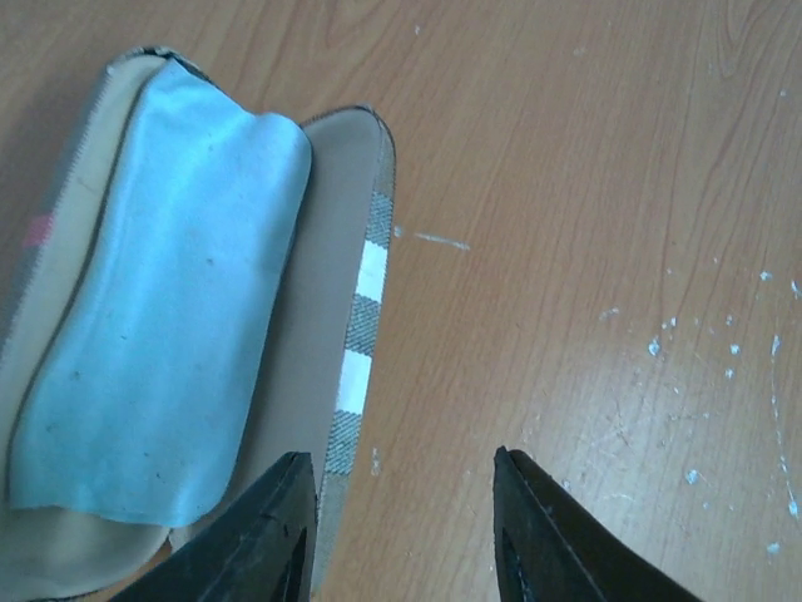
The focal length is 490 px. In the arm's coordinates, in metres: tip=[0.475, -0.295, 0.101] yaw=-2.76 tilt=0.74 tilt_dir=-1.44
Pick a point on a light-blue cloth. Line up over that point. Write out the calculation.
Light-blue cloth: pixel (129, 433)
Spot straight below the gripper: (350, 463)
Gap right in the image ≈ -0.069 m
Gap up in the image ≈ 0.010 m
Image right, in the arm's axes = (cos(yaw), sin(yaw)) = (cos(-2.76), sin(-2.76)) = (-0.928, -0.372)
Image up, in the arm's axes = (-sin(yaw), cos(yaw)) = (0.372, -0.928)
Move = gap right × image right + gap up × image up = -0.069 × (-0.928, -0.372) + 0.010 × (0.372, -0.928) = (0.068, 0.016) m
Goal = tip + move = (0.475, -0.295) + (0.068, 0.016) = (0.543, -0.279) m
Length of the move = √(0.068² + 0.016²) = 0.070 m
Lined up before the move (within 0.02 m)? 0.070 ≥ 0.02, so no
